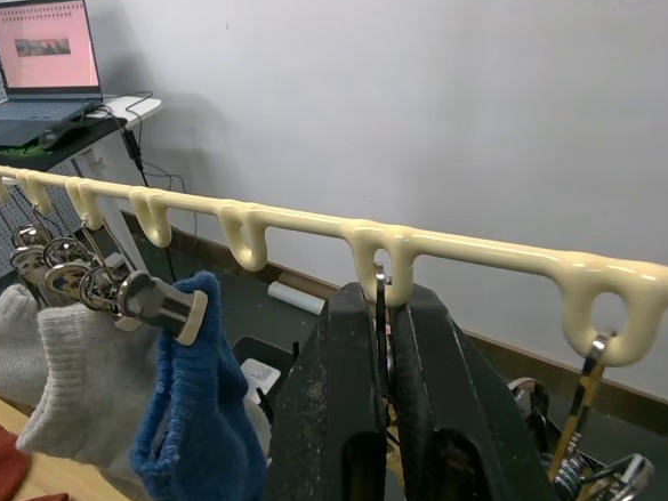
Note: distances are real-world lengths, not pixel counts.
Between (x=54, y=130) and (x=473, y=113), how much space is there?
86.0cm

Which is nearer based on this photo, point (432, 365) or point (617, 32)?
point (432, 365)

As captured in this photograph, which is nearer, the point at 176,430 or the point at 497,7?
the point at 176,430

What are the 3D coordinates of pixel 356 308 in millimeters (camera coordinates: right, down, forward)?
(4, 11, 83)

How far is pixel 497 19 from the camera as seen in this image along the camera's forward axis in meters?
0.704

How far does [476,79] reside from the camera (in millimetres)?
773

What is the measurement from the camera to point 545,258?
0.251 feet

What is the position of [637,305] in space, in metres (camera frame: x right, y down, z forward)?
(0.050, 0.009, 0.073)

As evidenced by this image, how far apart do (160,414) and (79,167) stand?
99.1 centimetres

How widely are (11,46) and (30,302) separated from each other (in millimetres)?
1334

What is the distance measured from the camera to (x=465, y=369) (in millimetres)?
68

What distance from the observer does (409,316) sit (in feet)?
0.262

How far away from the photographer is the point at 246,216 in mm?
100

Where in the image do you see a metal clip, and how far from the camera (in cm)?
(381, 317), 8.7 cm

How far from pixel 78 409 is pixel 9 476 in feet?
0.763

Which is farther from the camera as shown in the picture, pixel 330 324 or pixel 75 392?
pixel 75 392

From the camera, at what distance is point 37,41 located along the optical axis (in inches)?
43.27

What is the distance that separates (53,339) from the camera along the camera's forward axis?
155 mm
